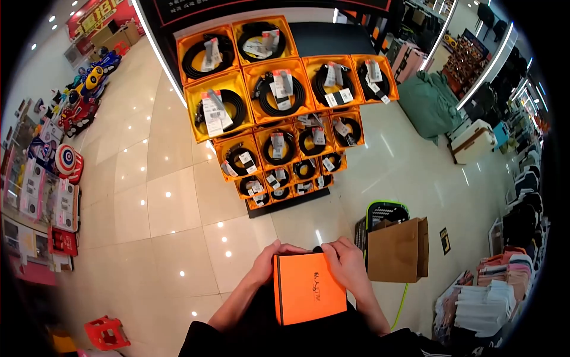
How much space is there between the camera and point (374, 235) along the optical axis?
0.830m

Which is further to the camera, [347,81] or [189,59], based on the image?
[347,81]

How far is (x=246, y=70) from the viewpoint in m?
0.387

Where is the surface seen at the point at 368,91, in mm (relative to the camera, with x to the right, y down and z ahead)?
(266, -241, 432)

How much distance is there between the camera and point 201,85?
1.241 ft

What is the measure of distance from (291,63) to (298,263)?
46.5 centimetres

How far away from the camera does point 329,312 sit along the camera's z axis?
28.6 cm

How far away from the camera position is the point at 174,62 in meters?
0.343

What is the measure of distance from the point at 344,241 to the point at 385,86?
46.6 cm

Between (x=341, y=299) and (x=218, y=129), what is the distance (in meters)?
0.471

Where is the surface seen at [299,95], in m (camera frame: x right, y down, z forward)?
(0.062, -0.202, 0.424)

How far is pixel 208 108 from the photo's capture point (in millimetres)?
387

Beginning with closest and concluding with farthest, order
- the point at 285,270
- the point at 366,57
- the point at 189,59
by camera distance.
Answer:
the point at 285,270
the point at 189,59
the point at 366,57

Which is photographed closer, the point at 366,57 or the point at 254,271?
the point at 254,271

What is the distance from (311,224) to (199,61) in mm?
1215

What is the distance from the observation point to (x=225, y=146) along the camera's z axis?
2.145 ft

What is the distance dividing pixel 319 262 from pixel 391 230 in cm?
59.0

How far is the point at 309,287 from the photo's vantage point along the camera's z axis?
0.308 metres

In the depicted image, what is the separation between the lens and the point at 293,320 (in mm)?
269

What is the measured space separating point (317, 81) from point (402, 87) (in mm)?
2003

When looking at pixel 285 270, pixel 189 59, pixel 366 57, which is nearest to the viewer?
pixel 285 270

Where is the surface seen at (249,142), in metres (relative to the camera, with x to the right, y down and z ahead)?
(-0.094, -0.126, 0.665)
